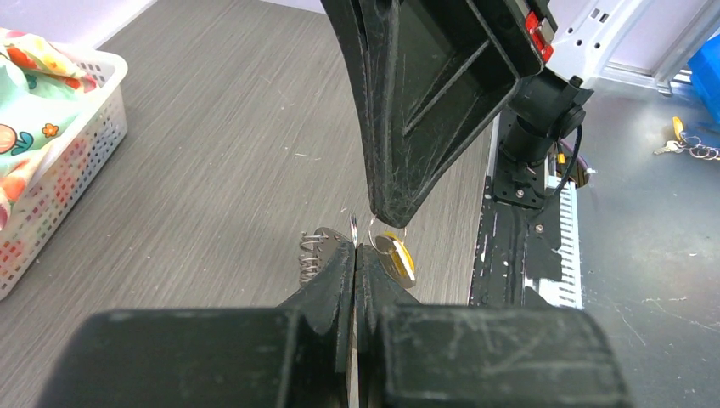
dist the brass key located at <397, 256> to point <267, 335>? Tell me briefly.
A straight line from the brass key located at <397, 256> to point <267, 335> would be 12.4cm long.
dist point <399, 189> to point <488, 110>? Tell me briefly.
A straight line from point <399, 189> to point <488, 110> would be 5.1cm long.
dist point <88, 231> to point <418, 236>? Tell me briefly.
A straight line from point <88, 231> to point <418, 236> would be 40.9cm long.
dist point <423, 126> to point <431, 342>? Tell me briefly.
A straight line from point <423, 126> to point <431, 342> would be 12.1cm long.
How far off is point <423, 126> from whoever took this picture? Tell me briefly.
The distance from the camera to point <423, 126> is 14.4cm.
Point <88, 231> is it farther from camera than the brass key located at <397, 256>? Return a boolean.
True
